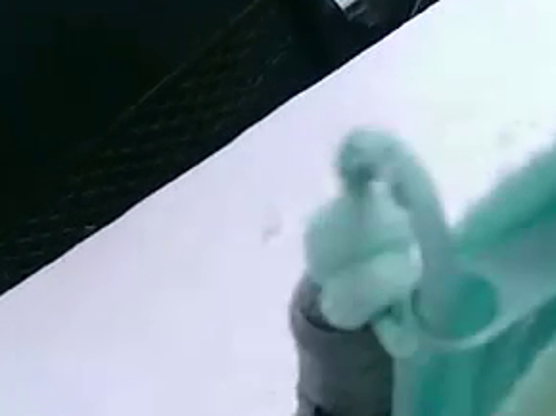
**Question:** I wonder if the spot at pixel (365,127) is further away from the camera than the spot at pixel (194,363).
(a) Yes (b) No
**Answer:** a

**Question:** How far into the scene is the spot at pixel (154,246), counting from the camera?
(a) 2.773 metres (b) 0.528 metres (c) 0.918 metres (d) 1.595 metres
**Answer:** b

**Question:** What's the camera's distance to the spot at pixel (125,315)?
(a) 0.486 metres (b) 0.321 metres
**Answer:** a

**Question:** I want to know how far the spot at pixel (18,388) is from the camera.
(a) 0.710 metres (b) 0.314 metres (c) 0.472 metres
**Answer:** c

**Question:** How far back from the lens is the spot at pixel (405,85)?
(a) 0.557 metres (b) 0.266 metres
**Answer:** a

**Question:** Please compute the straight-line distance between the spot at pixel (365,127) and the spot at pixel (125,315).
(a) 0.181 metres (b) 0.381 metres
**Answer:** a

